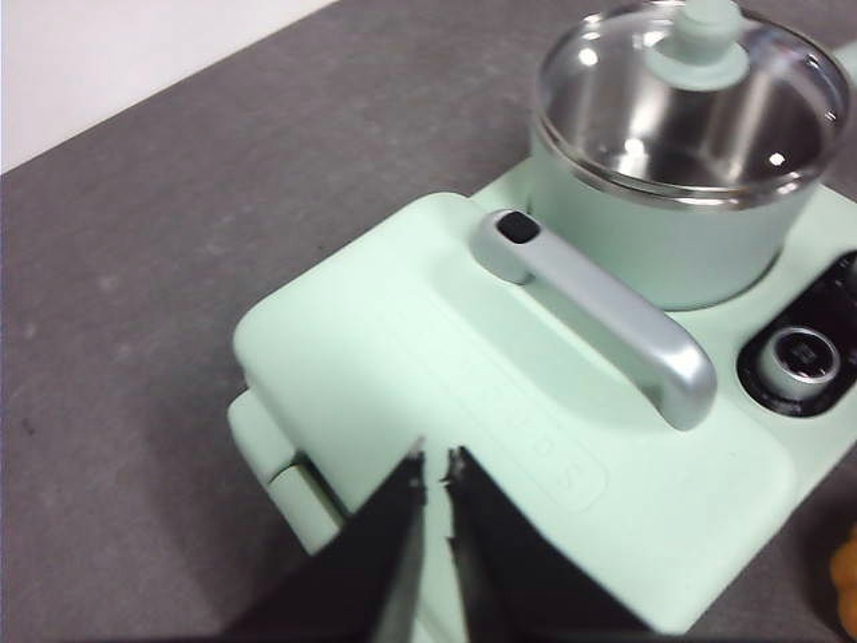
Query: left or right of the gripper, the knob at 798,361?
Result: Right.
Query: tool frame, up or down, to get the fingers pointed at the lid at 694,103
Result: Up.
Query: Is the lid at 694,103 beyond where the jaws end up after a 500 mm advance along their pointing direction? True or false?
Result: False.
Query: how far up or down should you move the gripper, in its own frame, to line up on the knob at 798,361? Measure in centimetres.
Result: Down by 5 cm.
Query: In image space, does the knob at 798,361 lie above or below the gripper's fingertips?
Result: Above.
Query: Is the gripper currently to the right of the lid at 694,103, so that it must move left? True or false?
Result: False.
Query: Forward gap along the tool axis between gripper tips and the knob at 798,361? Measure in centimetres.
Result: Roughly 17 cm.
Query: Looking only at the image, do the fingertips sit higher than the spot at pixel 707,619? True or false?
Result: True.
